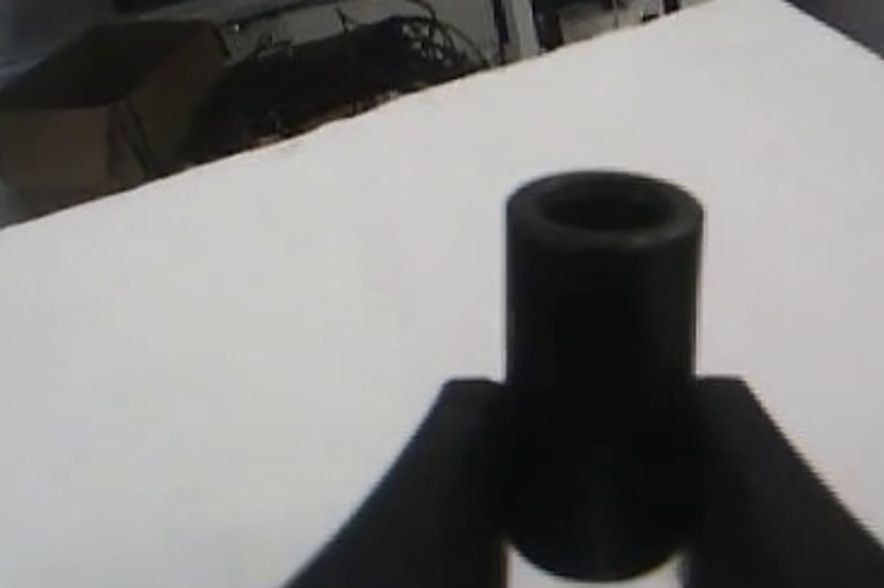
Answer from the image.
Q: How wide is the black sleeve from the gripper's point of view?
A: 1.7 cm
